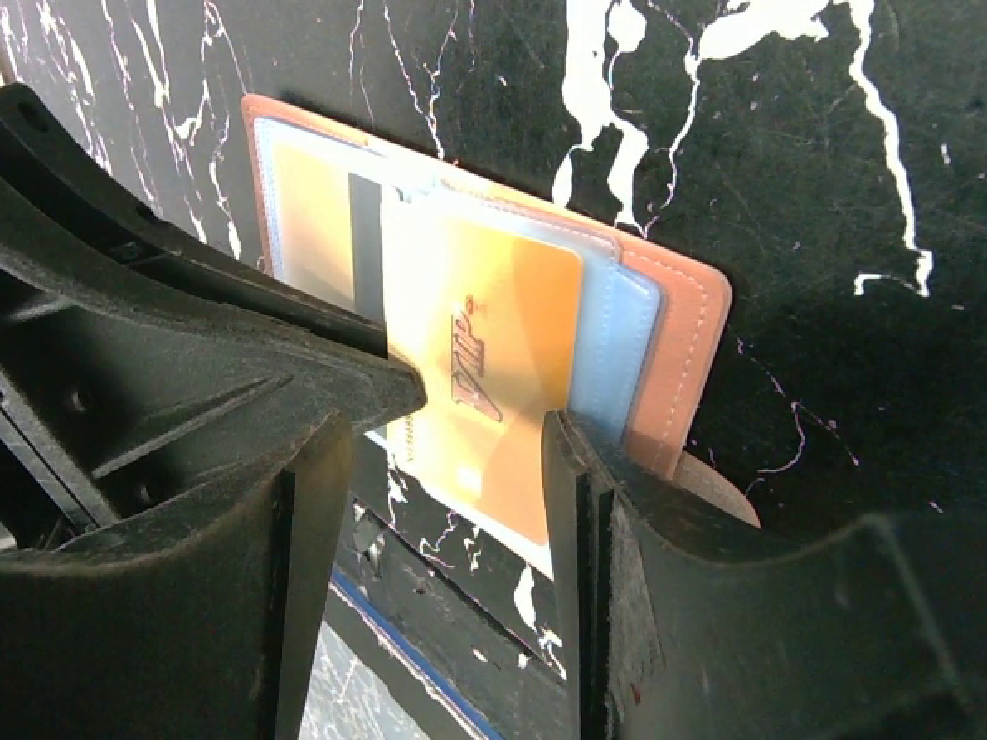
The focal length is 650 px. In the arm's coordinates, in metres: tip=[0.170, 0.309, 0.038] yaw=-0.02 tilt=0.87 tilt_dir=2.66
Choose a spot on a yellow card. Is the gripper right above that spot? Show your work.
Yellow card: at (498, 359)
Going straight down, the gripper lands at: (498, 392)
Error right in the picture: about -0.001 m
Error up in the picture: about 0.009 m
Picture right, in the arm's axes = (cos(yaw), sin(yaw)) = (cos(-0.02), sin(-0.02)) = (1.000, -0.020)
Picture up, in the arm's axes = (-sin(yaw), cos(yaw)) = (0.020, 1.000)
Move = error right * picture right + error up * picture up = -0.001 * (1.000, -0.020) + 0.009 * (0.020, 1.000) = (-0.001, 0.009) m
Goal = tip + move = (0.170, 0.309) + (-0.001, 0.009) = (0.169, 0.318) m
Distance to move = sqrt((-0.001)^2 + 0.009^2) = 0.009 m
Lined up (within 0.02 m)? 0.009 < 0.02, so yes
